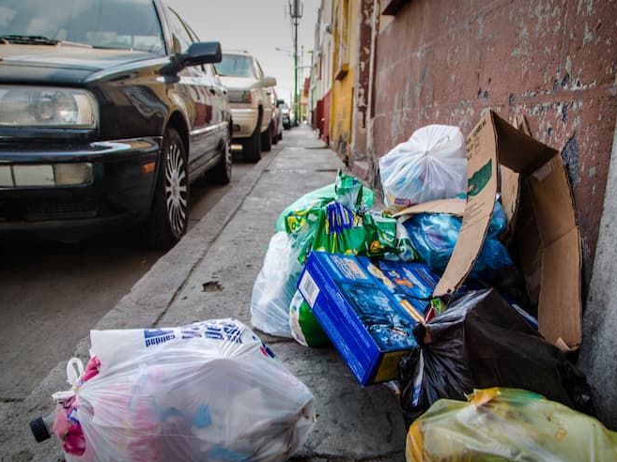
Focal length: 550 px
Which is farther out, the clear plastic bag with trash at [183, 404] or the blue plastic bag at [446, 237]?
the blue plastic bag
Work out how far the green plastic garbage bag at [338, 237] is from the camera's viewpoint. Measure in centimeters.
approx. 134.1cm
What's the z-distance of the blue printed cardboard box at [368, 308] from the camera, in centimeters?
approx. 109.0cm
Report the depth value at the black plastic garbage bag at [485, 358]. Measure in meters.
approx. 0.896m
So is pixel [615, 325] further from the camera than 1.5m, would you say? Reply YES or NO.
NO
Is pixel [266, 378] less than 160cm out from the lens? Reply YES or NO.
YES
